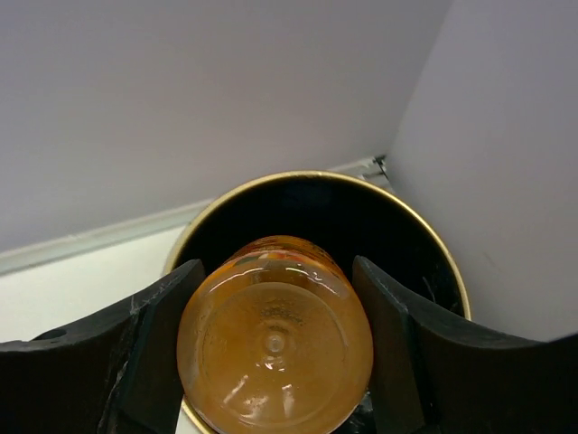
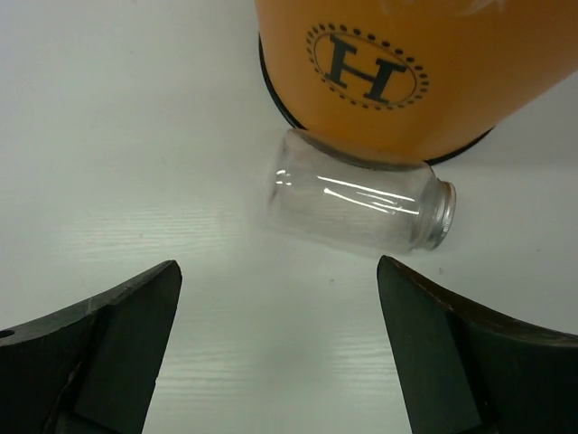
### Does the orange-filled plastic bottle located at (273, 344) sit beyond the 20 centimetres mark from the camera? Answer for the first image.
no

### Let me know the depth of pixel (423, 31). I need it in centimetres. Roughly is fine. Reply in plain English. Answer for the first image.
Around 45 centimetres.

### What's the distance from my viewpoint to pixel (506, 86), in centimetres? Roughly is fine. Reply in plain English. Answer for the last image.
Roughly 16 centimetres.

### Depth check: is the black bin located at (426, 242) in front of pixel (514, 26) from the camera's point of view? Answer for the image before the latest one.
yes

